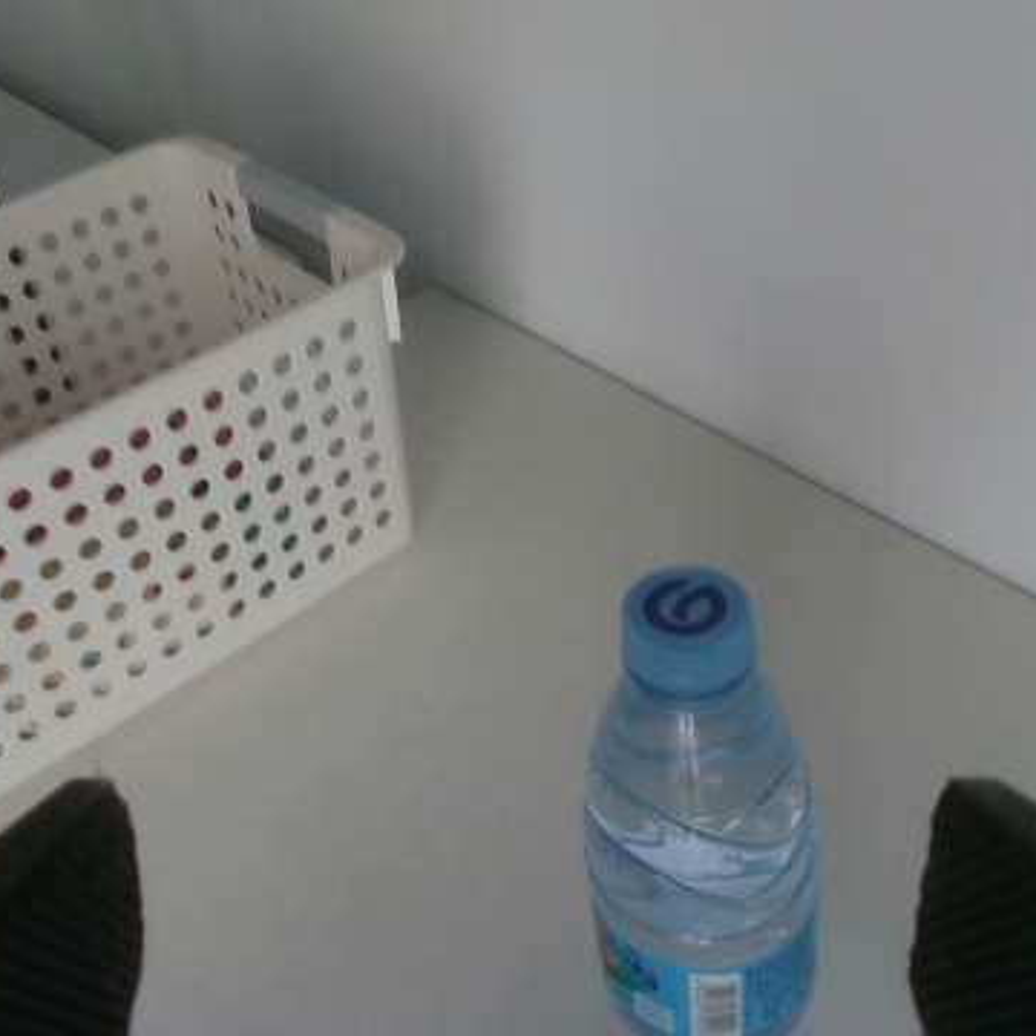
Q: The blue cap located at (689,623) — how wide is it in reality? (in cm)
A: Roughly 3.0 cm.
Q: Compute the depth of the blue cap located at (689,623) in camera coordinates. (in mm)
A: Roughly 304 mm.
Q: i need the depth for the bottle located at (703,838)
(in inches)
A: Roughly 12.9 in.
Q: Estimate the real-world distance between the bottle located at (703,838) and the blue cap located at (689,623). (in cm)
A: Roughly 6.1 cm.
